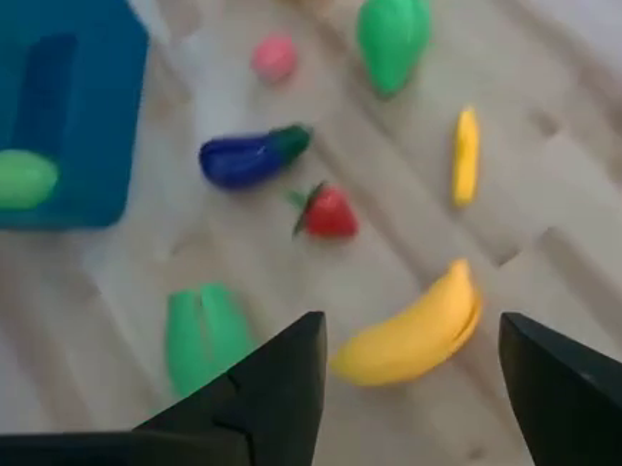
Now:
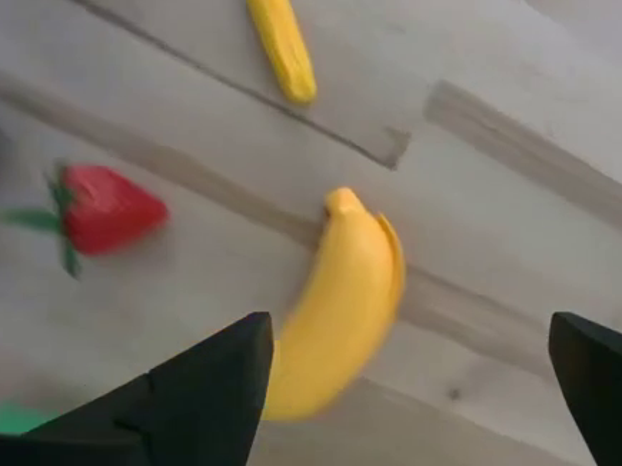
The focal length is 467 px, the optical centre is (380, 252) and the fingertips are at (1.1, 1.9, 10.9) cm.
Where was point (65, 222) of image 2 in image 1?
[308, 205]
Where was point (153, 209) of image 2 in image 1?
[351, 224]
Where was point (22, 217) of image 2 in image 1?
[289, 199]
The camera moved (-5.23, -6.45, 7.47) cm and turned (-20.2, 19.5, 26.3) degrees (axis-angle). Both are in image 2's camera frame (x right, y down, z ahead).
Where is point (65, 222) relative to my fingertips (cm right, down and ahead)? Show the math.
Same point in image 1: (308, 205)
Lens distortion: small
Corrected for the turn = (308, 205) rotated by (20.2, -19.5, -26.3) degrees = (56, 101)
Parallax in y = 101 − 222 = -121 px
Pixels from centre = 101 − 252 = -151 px
Depth = (focal length × move down − pixels from centre × move ahead) / parallax = (467 × (-6.45) − (-151) × 7.47) / (-121) = (-3012.15 − (-1127.97)) / (-121) = -1884.18 / (-121) = 15.6 cm
Right of the camera = (x − centre x) × depth / focal length = (65 − 380) × 15.6 / 467 = -10.5 cm
Down from the camera = (y − centre y) × depth / focal length = (222 − 252) × 15.6 / 467 = -1.0 cm
Offset = (right, down, depth) − fingertips = (-10.5, -1.0, 15.6) − (1.1, 1.9, 10.9) = (-11.6, -2.9, 4.7) cm
Between the fingers? no
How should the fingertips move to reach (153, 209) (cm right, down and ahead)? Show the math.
Same point in image 1: (351, 224)
Lens distortion: small
Corrected for the turn = (351, 224) rotated by (20.2, -19.5, -26.3) degrees = (122, 102)
Parallax in y = 102 − 209 = -107 px
Pixels from centre = 102 − 252 = -150 px
Depth = (focal length × move down − pixels from centre × move ahead) / parallax = (467 × (-6.45) − (-150) × 7.47) / (-107) = (-3012.15 − (-1120.5)) / (-107) = -1891.65 / (-107) = 17.7 cm
Right of the camera = (x − centre x) × depth / focal length = (153 − 380) × 17.7 / 467 = -8.6 cm
Down from the camera = (y − centre y) × depth / focal length = (209 − 252) × 17.7 / 467 = -1.6 cm
Offset = (right, down, depth) − fingertips = (-8.6, -1.6, 17.7) − (1.1, 1.9, 10.9) = (-9.7, -3.5, 6.8) cm
Between the fingers? no
